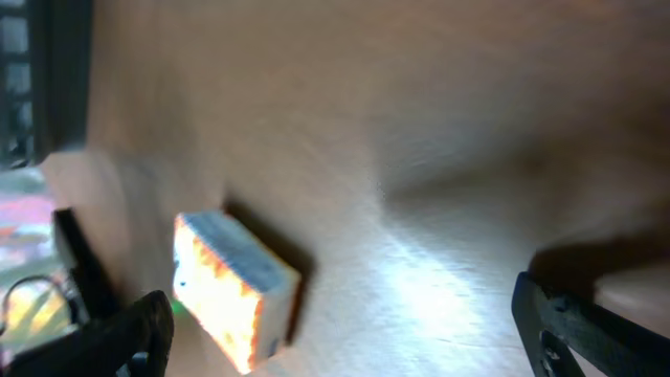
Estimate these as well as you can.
Please report the distance between the lens and the point at (460, 89).
1. 5.8 cm 2. 10.0 cm
=> 2
What's the depth to the point at (49, 167)?
1. 90.7 cm 2. 27.7 cm 3. 50.1 cm
=> 3
Depth of the point at (316, 163) from the viewer?
1. 14.2 cm 2. 26.9 cm
=> 1
The point at (143, 41): less than 40 cm from camera?
1. Yes 2. No
=> 1
Which sits in front relative to the camera, the point at (204, 156) or the point at (85, 276)?
1. the point at (204, 156) 2. the point at (85, 276)
=> 1
Estimate depth: the point at (288, 129).
1. 2.5 cm 2. 8.3 cm 3. 15.0 cm 4. 4.6 cm
=> 3
Tell me how far it is between the point at (49, 167) and the point at (204, 156).
1. 45.9 cm 2. 93.9 cm
=> 1
